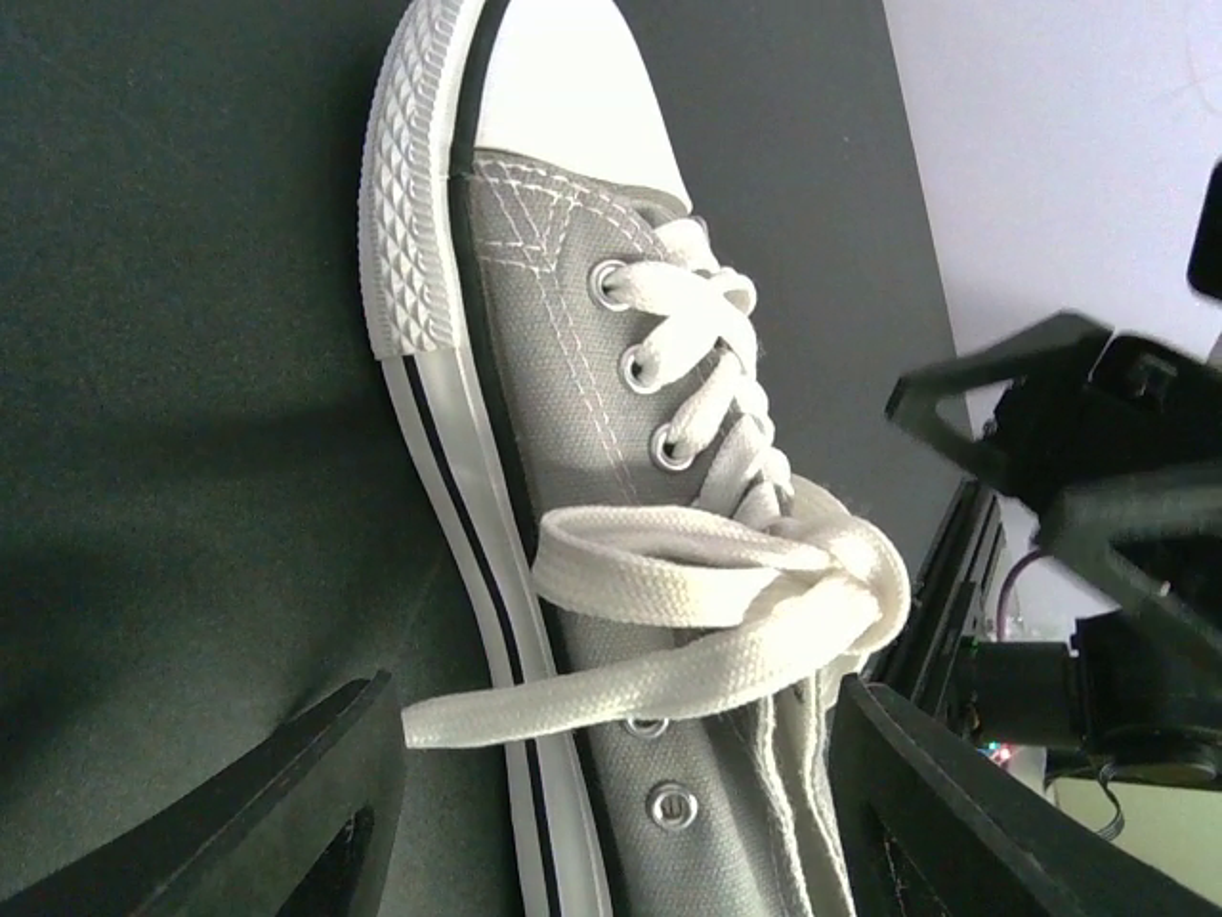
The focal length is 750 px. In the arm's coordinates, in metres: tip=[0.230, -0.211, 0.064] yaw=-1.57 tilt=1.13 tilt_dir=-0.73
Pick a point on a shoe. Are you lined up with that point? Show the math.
Shoe: pixel (562, 333)
Spot straight below the gripper: (483, 718)
Offset right in the image ≈ 0.010 m
Offset up in the image ≈ 0.064 m
Image right, in the arm's axes = (cos(yaw), sin(yaw)) = (cos(-1.57), sin(-1.57)) = (0.001, -1.000)
Image up, in the arm's axes = (-sin(yaw), cos(yaw)) = (1.000, 0.001)
Move = offset right × image right + offset up × image up = 0.010 × (0.001, -1.000) + 0.064 × (1.000, 0.001) = (0.064, -0.010) m
Goal = tip + move = (0.230, -0.211) + (0.064, -0.010) = (0.294, -0.221) m
Distance to move = √(0.064² + (-0.010)²) = 0.065 m
Lined up (within 0.02 m)? 0.065 ≥ 0.02, so no
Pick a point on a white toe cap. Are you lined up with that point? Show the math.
White toe cap: pixel (569, 104)
Spot straight below the gripper: (483, 718)
Offset right in the image ≈ 0.008 m
Offset up in the image ≈ 0.112 m
Image right, in the arm's axes = (cos(yaw), sin(yaw)) = (cos(-1.57), sin(-1.57)) = (0.001, -1.000)
Image up, in the arm's axes = (-sin(yaw), cos(yaw)) = (1.000, 0.001)
Move = offset right × image right + offset up × image up = 0.008 × (0.001, -1.000) + 0.112 × (1.000, 0.001) = (0.112, -0.008) m
Goal = tip + move = (0.230, -0.211) + (0.112, -0.008) = (0.342, -0.219) m
Distance to move = √(0.112² + (-0.008)²) = 0.112 m
Lined up (within 0.02 m)? 0.112 ≥ 0.02, so no
